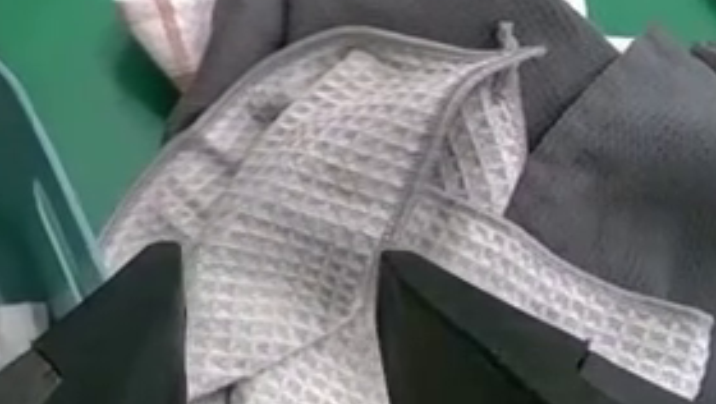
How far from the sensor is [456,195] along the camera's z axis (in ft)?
1.049

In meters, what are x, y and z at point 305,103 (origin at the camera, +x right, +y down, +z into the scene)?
(-0.022, -0.040, 0.338)

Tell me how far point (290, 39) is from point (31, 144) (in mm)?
138

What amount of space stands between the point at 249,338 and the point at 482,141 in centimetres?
11.3

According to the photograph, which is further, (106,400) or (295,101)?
(295,101)

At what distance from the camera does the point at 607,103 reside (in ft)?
1.141

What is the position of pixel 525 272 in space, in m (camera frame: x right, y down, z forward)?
(0.060, 0.026, 0.328)

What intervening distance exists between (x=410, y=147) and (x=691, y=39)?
267 mm

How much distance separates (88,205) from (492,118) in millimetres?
178

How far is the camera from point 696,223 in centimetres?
34.6

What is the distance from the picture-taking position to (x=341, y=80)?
34.3cm

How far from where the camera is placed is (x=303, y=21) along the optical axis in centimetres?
35.2

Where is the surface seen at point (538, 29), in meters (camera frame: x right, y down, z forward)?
(0.072, -0.071, 0.352)

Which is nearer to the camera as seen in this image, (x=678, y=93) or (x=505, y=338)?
(x=505, y=338)

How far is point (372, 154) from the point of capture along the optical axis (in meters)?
0.297

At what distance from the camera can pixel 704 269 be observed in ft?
1.142

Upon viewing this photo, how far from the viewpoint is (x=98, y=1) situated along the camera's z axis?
415 mm

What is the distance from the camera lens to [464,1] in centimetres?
35.0

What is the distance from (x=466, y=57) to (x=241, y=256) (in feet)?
0.387

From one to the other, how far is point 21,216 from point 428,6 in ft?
0.607

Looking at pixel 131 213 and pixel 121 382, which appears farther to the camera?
pixel 131 213
